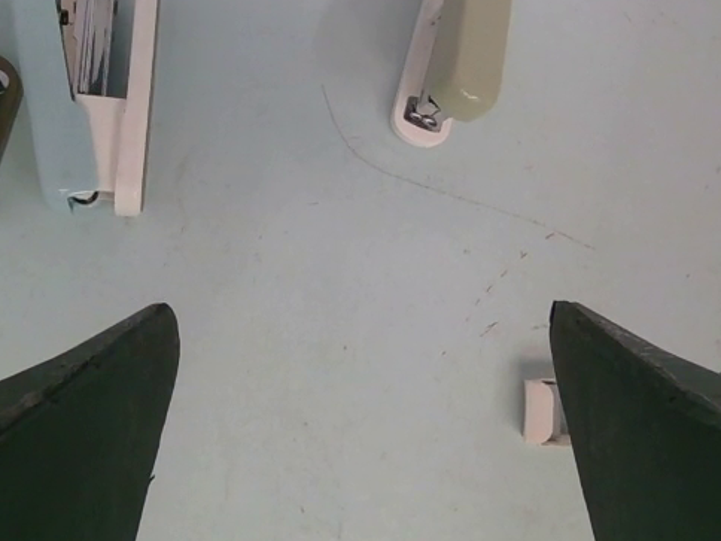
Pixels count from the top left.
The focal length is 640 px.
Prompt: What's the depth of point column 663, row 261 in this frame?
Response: 35.6 centimetres

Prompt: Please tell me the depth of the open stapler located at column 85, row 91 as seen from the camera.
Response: 24.6 centimetres

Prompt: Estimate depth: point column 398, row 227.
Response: 30.7 centimetres

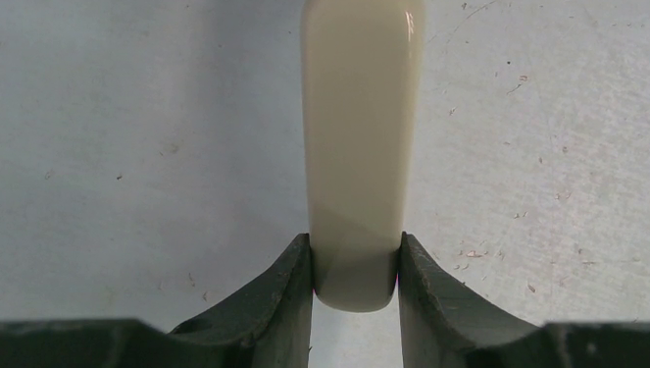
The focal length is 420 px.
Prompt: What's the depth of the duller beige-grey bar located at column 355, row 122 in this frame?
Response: 10.1 centimetres

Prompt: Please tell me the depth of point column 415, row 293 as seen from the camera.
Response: 10.1 centimetres

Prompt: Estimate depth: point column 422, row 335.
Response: 9.2 centimetres

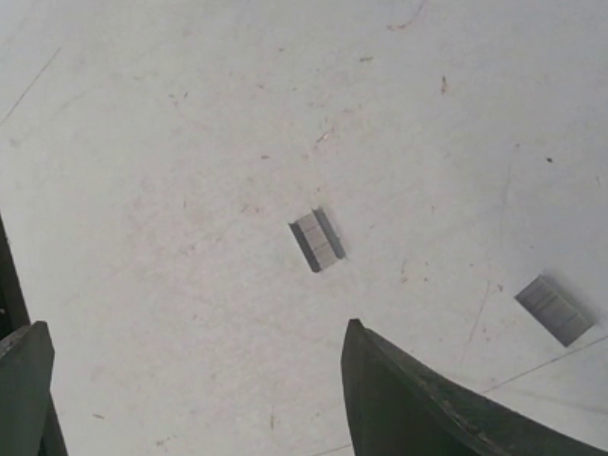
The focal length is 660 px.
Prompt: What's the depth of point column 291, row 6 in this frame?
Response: 32.5 centimetres

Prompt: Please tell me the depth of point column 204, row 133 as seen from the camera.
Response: 32.9 centimetres

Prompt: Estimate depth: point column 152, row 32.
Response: 35.0 centimetres

